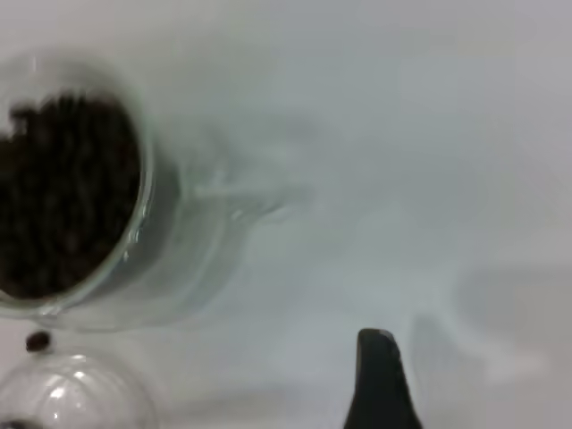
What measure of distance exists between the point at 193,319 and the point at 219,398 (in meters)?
0.037

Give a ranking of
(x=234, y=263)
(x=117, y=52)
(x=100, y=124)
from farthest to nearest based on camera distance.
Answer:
(x=117, y=52)
(x=234, y=263)
(x=100, y=124)

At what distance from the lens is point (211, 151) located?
0.260 meters

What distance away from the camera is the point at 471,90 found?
9.11 inches

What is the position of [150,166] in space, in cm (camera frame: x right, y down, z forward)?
(-4.7, -1.9, 19.8)

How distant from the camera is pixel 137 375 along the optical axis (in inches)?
10.04

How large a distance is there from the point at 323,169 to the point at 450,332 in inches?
3.47

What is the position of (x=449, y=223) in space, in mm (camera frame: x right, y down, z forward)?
(70, 2, 229)

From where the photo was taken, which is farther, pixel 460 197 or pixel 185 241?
pixel 185 241

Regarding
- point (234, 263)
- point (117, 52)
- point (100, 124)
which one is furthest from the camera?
point (117, 52)

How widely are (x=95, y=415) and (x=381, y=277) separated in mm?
148

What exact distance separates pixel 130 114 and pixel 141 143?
0.011 metres

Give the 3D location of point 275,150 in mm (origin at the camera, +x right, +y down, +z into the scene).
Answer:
(-2, -32, 252)

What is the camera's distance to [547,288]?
0.218 meters

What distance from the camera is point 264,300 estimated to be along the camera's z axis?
0.245 metres

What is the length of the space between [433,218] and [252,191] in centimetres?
8.1

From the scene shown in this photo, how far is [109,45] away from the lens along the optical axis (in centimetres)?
28.3

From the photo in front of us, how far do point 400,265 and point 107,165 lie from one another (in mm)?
125

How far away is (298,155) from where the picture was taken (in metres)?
0.249

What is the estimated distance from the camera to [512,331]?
8.64 inches

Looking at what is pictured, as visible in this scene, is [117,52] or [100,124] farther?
[117,52]

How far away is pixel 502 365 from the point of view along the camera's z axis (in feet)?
0.719

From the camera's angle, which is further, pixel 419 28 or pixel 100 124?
pixel 419 28
